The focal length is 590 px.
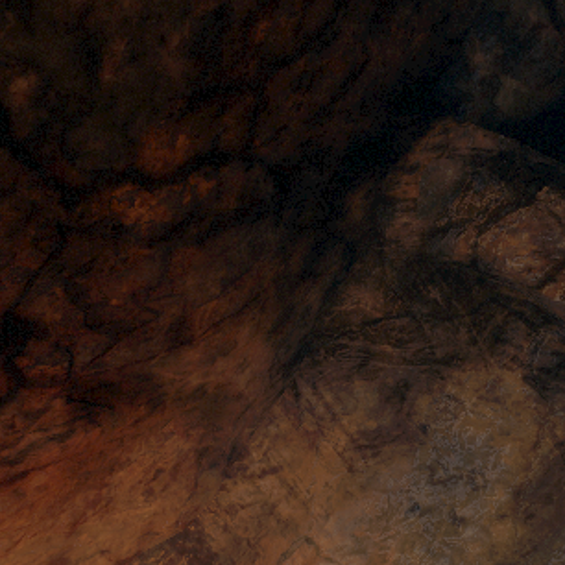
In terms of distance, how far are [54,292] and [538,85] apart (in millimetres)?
4343

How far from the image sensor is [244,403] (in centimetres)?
679

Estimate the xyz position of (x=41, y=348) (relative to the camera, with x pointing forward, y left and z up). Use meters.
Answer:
(3.97, 1.61, -0.44)

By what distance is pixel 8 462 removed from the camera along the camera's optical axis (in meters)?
4.37

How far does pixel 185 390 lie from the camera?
567cm

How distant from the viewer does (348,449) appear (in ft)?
24.5

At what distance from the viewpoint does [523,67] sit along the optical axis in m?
5.10

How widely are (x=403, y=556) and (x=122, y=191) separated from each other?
19.4ft

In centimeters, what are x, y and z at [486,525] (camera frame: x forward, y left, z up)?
(653, -229, -273)

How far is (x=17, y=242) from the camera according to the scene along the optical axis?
10.7 ft

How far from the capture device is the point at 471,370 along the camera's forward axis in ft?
21.6

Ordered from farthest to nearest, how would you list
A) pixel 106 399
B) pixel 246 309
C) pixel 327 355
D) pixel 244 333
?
1. pixel 327 355
2. pixel 244 333
3. pixel 246 309
4. pixel 106 399

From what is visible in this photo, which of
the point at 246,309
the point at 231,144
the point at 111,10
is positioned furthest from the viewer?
the point at 246,309

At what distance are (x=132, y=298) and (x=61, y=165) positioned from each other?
1.24 metres

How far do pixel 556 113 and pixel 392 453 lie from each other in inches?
175

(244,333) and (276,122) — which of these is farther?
(244,333)

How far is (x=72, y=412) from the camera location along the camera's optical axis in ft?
14.9

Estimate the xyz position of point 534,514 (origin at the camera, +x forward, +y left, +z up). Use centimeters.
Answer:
(648, -281, -259)

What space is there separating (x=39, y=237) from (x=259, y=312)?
246cm

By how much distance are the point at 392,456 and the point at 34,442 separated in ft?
15.4

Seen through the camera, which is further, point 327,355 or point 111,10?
point 327,355

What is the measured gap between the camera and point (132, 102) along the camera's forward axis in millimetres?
3229

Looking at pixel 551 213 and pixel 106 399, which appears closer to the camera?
pixel 106 399
